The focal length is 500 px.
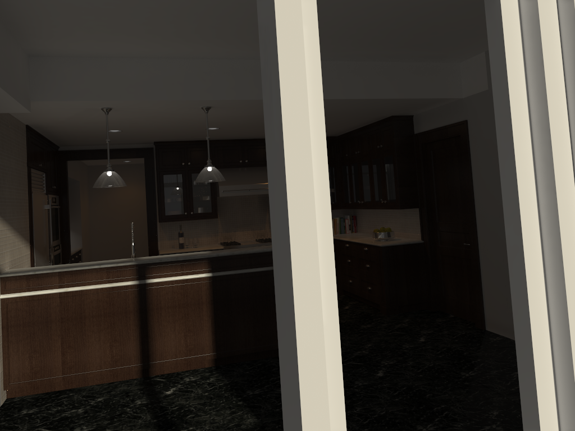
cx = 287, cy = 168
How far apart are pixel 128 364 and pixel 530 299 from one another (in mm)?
4115

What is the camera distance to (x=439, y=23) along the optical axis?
426 cm

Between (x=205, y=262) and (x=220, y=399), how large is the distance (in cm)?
127

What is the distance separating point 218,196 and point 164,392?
3.75 meters

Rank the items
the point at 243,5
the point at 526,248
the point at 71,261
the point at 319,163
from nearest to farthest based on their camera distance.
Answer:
the point at 319,163, the point at 526,248, the point at 243,5, the point at 71,261

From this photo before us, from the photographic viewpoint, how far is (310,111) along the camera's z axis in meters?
1.18

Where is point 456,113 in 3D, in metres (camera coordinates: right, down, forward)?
(1.97, -0.64, 5.78)

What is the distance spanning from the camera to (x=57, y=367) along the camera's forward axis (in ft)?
14.4

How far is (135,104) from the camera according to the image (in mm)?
4841

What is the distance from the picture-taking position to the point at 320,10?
3787 millimetres

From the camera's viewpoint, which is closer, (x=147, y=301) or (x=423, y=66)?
(x=147, y=301)

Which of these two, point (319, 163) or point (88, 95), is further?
point (88, 95)

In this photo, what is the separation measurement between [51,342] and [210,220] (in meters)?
3.88

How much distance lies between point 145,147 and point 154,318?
387 cm

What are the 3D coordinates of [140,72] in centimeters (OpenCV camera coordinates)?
(-139, -91, 469)

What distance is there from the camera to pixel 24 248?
205 inches

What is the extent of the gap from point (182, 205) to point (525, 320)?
679cm

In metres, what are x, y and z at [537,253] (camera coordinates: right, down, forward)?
(0.68, 0.23, 1.34)

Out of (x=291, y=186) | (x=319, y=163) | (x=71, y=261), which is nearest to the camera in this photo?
(x=291, y=186)

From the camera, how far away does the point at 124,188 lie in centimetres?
1115

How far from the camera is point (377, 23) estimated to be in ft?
13.7

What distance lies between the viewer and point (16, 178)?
197 inches

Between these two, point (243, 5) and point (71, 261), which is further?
point (71, 261)
